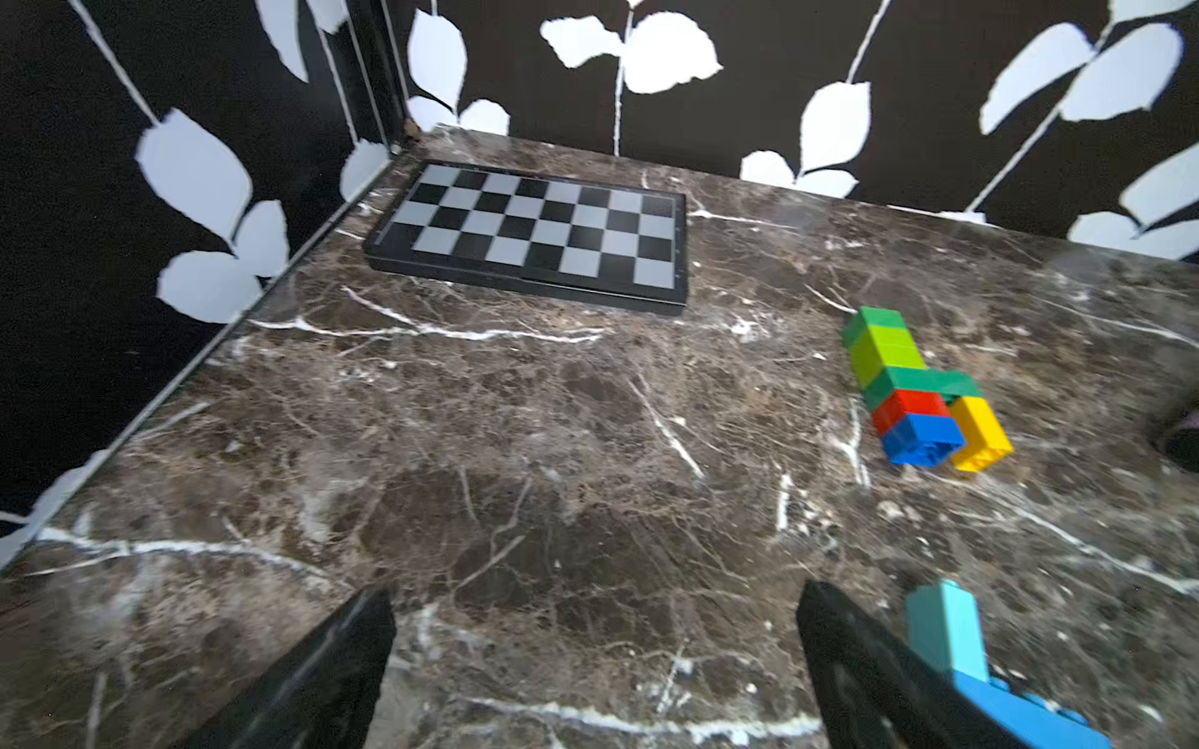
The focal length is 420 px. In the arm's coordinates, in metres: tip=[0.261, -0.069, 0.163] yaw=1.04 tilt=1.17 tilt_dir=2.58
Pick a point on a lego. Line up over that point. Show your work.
Lego: at (922, 382)
Where the gripper would land: (566, 679)
Gap right in the picture ≈ 0.247 m
Gap up in the picture ≈ 0.161 m
Picture right, in the arm's axes = (cos(yaw), sin(yaw)) = (cos(1.04), sin(1.04)) = (0.506, 0.862)
Picture up, in the arm's axes = (-sin(yaw), cos(yaw)) = (-0.862, 0.506)
Move = gap right × picture right + gap up × picture up = 0.247 × (0.506, 0.862) + 0.161 × (-0.862, 0.506) = (-0.014, 0.294) m
New position = tip + move = (0.261, -0.069) + (-0.014, 0.294) = (0.247, 0.225) m
Distance to move = √((-0.014)² + 0.294²) = 0.294 m
Lined up to begin with (within 0.02 m)? 0.294 ≥ 0.02, so no
